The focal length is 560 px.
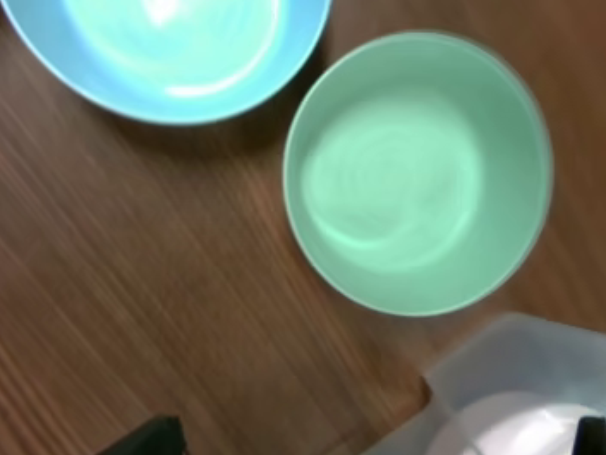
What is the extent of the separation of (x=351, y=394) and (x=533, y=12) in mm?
223

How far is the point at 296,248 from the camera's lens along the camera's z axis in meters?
0.277

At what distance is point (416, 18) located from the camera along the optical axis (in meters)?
0.275

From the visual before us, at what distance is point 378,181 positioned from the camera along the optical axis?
10.94 inches

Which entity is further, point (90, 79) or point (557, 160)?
point (557, 160)

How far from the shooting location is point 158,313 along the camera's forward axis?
0.272 metres

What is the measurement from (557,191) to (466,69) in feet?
0.332

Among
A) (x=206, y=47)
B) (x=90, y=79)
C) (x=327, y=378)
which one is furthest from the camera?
(x=327, y=378)

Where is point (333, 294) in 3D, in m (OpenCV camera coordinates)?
(0.016, 0.034, 0.282)

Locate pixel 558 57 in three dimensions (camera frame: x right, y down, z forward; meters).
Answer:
(0.138, -0.092, 0.288)

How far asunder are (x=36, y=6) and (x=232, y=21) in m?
0.076

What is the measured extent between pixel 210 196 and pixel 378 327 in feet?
0.349

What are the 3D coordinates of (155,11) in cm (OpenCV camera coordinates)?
(-6.3, -9.5, 25.8)

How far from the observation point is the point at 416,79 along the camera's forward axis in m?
0.256

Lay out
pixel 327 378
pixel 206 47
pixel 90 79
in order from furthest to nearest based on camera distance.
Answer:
pixel 327 378, pixel 206 47, pixel 90 79

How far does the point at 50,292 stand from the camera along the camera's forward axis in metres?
0.265

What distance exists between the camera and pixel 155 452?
3.43 inches

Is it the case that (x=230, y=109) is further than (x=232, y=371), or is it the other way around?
(x=232, y=371)

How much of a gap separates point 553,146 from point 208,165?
0.597 feet

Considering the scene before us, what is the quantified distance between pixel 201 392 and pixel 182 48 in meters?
0.161

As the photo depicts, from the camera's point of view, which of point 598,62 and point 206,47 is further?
point 598,62

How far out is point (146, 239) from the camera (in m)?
0.268

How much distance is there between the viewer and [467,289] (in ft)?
0.807
